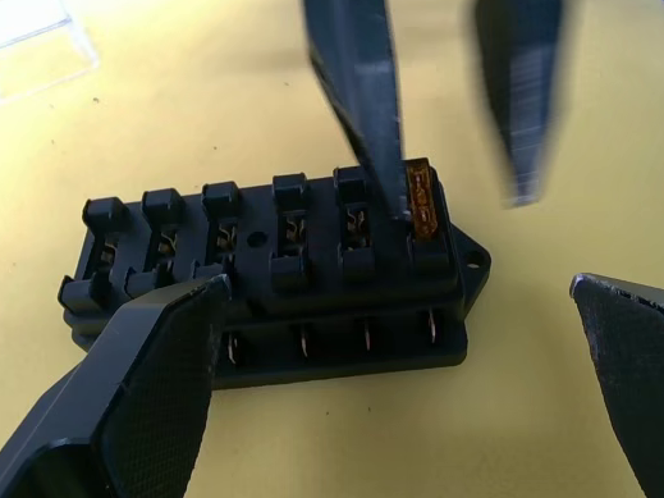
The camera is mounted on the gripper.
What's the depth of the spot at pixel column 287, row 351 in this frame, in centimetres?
12.3

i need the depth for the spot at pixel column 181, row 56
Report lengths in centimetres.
21.8

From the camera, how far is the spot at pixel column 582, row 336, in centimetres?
12.5

